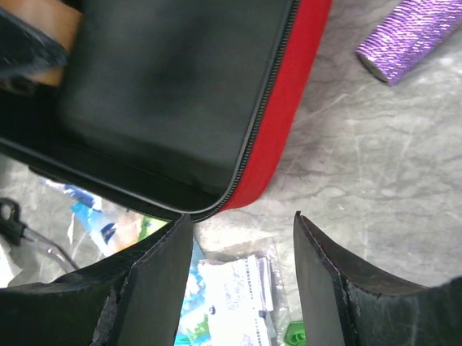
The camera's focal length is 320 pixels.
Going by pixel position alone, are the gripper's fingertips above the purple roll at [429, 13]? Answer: No.
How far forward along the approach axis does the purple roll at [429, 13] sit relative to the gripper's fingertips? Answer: Something like 0.128 m.
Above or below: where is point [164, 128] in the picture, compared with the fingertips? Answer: In the picture, point [164, 128] is above the fingertips.
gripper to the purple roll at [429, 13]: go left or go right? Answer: That's right.
